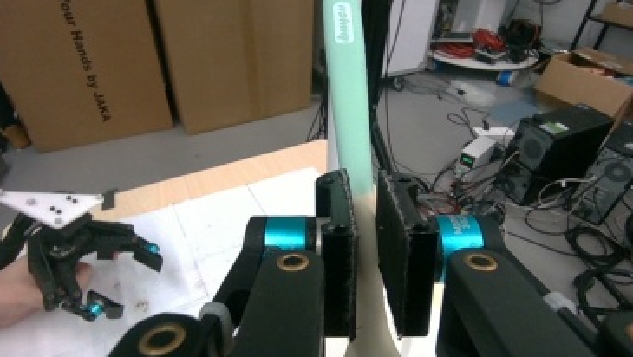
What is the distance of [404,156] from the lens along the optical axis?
193.0 centimetres

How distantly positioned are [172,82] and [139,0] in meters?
0.358

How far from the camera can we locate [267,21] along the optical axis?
5.987ft

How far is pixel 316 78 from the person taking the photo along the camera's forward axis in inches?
97.78

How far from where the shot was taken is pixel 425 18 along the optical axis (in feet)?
7.853

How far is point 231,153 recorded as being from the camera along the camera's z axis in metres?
1.923

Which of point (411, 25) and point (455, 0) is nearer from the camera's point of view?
point (411, 25)

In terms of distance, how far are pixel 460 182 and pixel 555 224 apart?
42.1cm

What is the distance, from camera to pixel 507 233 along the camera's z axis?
151.7 cm

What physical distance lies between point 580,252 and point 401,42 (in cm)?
159.9

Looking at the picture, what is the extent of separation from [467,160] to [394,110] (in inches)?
29.64

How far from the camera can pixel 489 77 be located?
276.2cm

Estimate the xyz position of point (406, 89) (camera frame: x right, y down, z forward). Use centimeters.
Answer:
(61.5, -60.7, 257.3)

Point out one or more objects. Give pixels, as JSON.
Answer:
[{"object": "mint-handled utensil", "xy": [347, 85]}]

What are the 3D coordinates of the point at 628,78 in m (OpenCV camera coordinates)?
(1.825, -0.583, 2.168)

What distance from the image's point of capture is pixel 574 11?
9.242 feet

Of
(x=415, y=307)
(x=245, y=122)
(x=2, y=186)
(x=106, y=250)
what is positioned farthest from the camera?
(x=245, y=122)

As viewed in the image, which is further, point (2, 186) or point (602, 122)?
point (2, 186)
